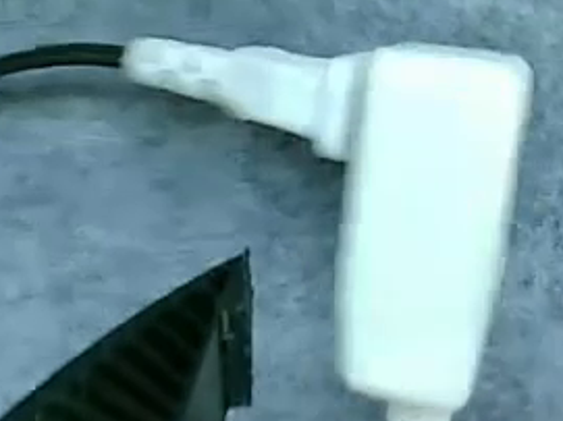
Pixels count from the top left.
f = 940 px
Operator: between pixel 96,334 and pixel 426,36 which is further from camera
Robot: pixel 96,334
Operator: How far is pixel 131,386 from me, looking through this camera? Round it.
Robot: around 11 cm
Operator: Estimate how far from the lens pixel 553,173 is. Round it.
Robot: around 15 cm
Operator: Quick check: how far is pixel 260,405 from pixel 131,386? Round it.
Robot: around 7 cm
